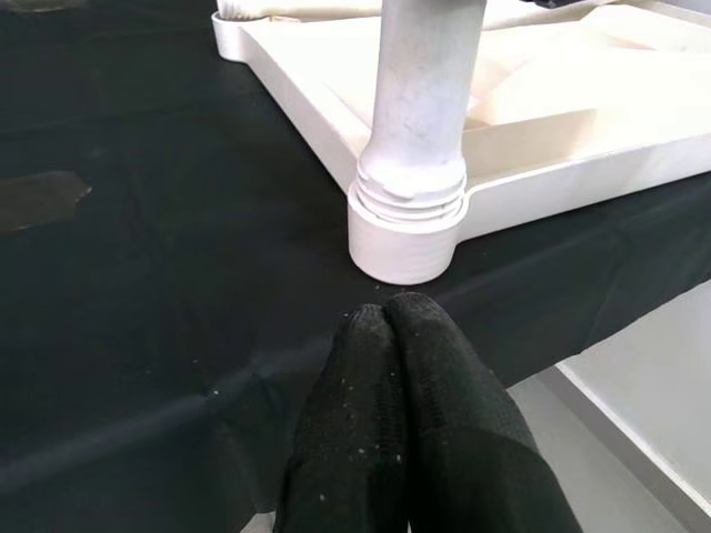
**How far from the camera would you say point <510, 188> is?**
Close to 23.7 cm.

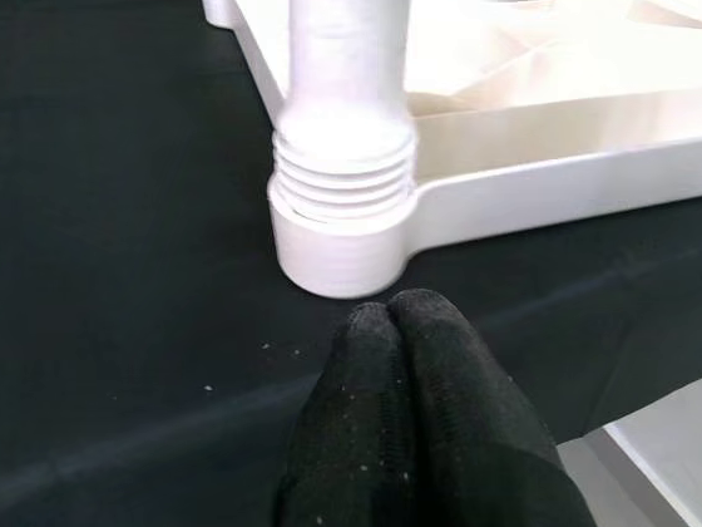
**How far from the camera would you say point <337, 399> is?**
Close to 6.6 cm.

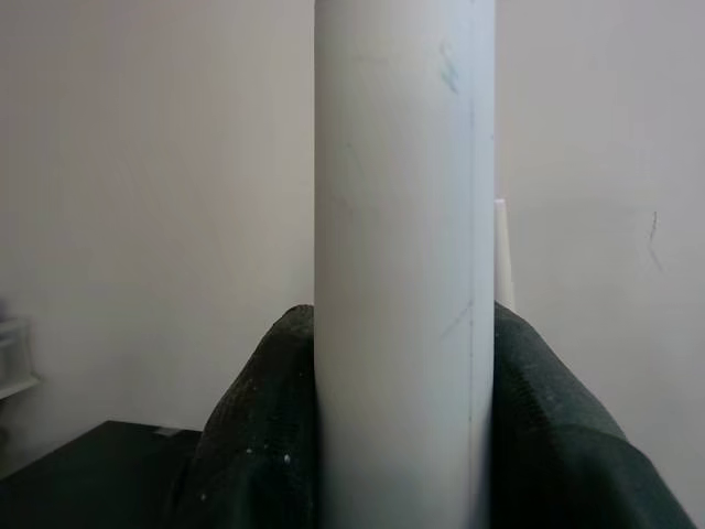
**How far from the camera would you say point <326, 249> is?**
Close to 6.5 cm.

